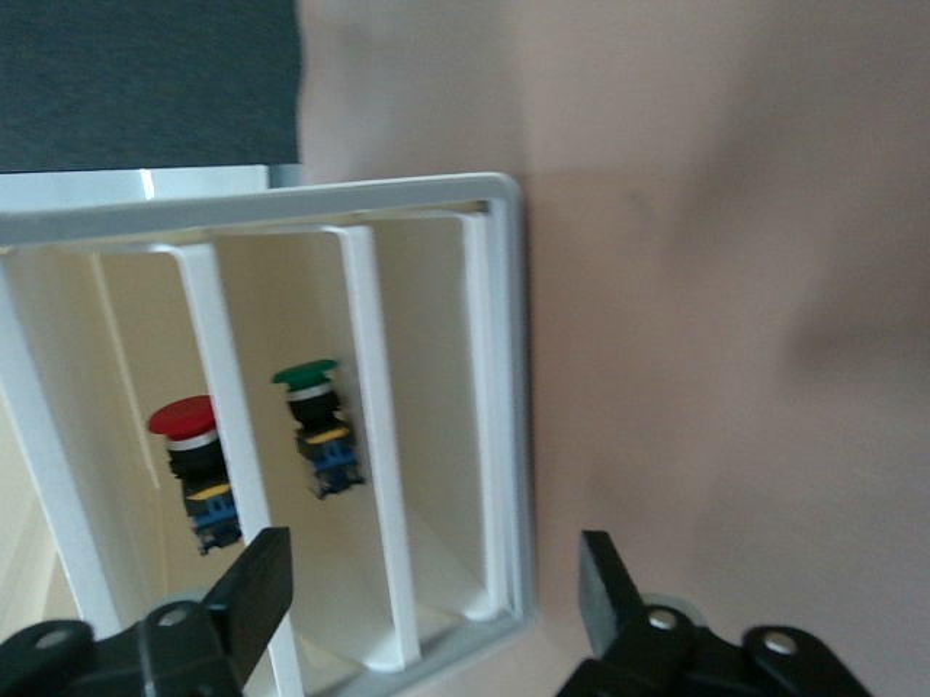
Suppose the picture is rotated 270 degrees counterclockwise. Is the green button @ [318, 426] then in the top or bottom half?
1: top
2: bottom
1

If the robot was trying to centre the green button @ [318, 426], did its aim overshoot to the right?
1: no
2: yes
2

